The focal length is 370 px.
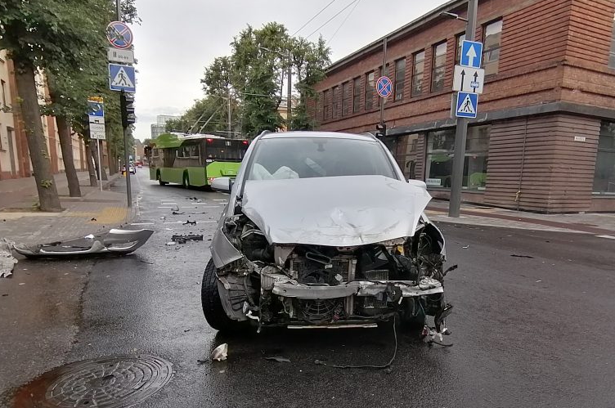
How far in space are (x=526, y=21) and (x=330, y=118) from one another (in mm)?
16345

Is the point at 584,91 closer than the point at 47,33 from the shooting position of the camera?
No

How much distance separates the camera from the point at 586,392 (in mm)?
2585

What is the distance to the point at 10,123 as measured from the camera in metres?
23.1

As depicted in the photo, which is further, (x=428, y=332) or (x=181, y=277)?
(x=181, y=277)

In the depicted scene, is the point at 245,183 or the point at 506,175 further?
the point at 506,175

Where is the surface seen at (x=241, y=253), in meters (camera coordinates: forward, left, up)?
(2.70, 0.48, -0.36)

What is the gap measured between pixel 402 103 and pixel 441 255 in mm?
19465

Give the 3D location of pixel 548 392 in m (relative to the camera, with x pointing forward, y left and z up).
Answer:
(2.58, -1.69, -1.32)

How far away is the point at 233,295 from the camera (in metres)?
2.75

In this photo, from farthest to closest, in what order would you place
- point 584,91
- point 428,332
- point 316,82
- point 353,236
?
point 316,82
point 584,91
point 428,332
point 353,236

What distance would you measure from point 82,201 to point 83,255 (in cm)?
847

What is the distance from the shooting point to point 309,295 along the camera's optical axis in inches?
99.7

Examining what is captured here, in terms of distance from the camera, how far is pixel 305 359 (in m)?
2.96

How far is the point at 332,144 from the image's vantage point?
4438 mm

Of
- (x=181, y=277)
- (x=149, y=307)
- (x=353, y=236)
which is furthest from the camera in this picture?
(x=181, y=277)

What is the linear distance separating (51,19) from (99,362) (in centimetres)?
823

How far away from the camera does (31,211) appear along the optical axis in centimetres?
1025

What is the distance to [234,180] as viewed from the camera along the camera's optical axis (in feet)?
14.8

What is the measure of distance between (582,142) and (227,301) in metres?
15.5

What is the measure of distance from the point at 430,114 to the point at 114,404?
19.0 metres

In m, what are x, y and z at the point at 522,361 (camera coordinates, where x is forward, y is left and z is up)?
(3.02, -1.76, -1.29)

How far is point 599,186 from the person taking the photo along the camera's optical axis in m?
14.6
